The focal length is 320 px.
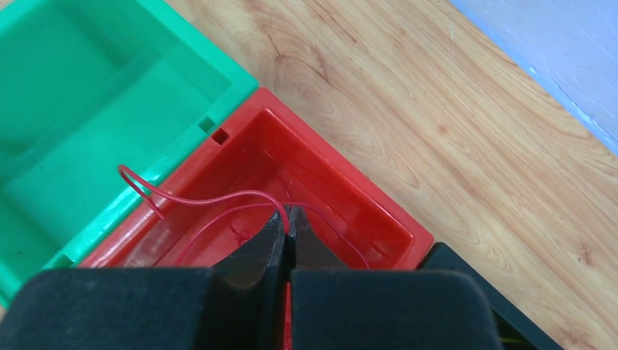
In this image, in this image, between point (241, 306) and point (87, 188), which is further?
point (87, 188)

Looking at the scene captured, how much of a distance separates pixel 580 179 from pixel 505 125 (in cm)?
7.6

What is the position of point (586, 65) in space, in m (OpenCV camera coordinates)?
(0.214, -0.084, 0.250)

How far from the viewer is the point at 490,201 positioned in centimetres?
25.6

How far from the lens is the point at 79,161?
0.726 feet

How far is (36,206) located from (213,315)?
0.811 feet

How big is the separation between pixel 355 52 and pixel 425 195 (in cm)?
12.9

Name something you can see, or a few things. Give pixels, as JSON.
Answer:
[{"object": "red cable", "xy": [197, 202]}]

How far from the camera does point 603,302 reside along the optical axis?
0.825 feet

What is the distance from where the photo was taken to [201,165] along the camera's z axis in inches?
6.08

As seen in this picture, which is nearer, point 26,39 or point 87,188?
point 26,39

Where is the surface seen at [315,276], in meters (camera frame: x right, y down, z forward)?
(0.001, 0.010, 0.033)

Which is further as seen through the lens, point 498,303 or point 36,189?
point 36,189

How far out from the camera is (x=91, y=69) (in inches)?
8.24

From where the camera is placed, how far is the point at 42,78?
187 millimetres

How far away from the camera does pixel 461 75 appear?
27.5 centimetres

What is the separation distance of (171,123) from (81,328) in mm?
225

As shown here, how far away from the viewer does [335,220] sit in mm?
235
